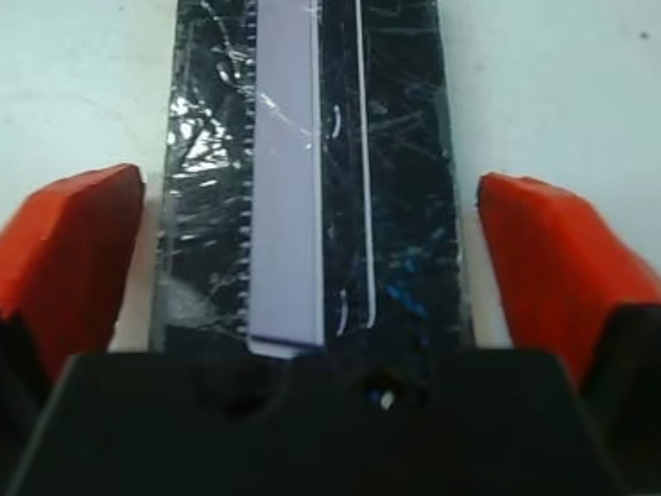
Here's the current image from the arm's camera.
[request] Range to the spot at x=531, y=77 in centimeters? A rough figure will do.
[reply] It's about 14cm away.
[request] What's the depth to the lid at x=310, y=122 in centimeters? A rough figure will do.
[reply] 11cm, roughly.
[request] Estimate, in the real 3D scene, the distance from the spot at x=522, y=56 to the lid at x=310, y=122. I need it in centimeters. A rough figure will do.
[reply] approx 7cm
